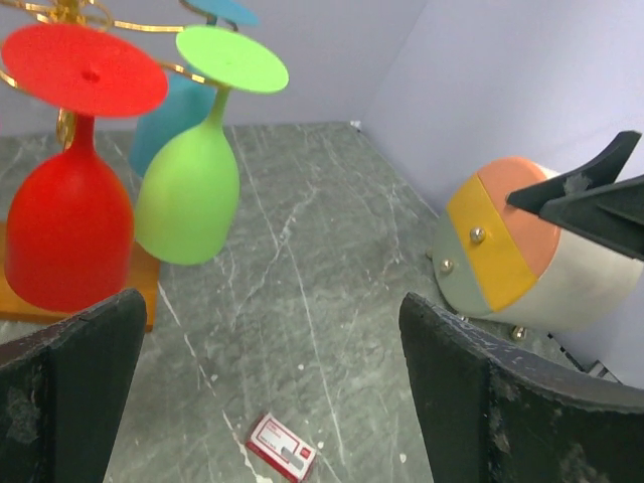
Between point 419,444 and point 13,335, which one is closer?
point 13,335

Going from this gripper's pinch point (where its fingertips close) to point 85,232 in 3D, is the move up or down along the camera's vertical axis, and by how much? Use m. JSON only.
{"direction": "up", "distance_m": 0.024}

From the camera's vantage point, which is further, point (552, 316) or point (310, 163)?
point (310, 163)

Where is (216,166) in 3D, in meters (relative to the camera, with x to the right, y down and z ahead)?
(-0.077, -0.054, 0.311)

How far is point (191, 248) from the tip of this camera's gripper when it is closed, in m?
0.20

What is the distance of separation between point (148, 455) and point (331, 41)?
0.75 meters

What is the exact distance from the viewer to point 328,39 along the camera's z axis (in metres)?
0.82

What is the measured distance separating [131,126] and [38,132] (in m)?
0.14

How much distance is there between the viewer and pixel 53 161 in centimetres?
24.1

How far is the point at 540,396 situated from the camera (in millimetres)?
68

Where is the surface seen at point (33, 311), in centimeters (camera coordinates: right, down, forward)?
(-30.1, 7.3, 42.8)

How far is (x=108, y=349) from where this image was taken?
11.3 centimetres

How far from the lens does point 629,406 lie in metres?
0.05

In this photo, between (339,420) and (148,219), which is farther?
(339,420)

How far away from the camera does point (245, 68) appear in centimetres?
27.2

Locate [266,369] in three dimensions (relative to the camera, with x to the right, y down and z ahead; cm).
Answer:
(-6.8, 15.5, 52.0)

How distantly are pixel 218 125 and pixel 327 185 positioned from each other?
546 mm

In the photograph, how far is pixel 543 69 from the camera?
0.78 metres

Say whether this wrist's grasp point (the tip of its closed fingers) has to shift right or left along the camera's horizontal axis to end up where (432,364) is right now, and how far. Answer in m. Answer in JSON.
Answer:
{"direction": "right", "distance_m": 0.046}

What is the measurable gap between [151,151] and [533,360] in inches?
14.81

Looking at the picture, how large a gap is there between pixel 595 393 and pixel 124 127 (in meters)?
0.76

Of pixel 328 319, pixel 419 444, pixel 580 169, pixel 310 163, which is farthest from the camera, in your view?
pixel 310 163

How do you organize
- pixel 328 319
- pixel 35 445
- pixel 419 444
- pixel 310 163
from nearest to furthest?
pixel 35 445 → pixel 419 444 → pixel 328 319 → pixel 310 163

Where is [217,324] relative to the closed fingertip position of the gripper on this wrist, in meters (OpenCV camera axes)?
(-0.113, 0.085, 0.386)

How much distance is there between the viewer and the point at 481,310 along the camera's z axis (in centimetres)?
64.8

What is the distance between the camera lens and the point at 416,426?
1.833 ft

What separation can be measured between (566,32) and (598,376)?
1.929 ft
